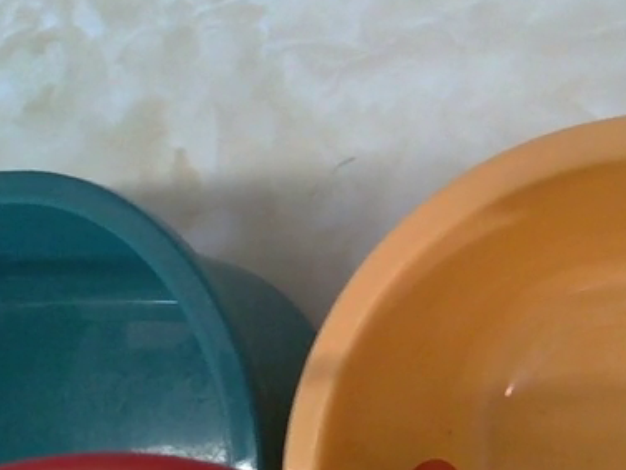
In this image, the depth of pixel (391, 308) is roughly 0.09 metres.
The z-distance from the camera to pixel (30, 284) is 0.19 metres.
The 3D distance between pixel (621, 100) and pixel (329, 384) comes to 0.10 metres.
Measured from the camera, pixel (156, 323) is 0.18 metres away.
Measured from the camera, pixel (95, 37) is 0.21 metres away.
Pixel (621, 100) appears at a camera distance of 0.14 metres.
The estimated depth of pixel (329, 384) from the camera is 0.09 metres.
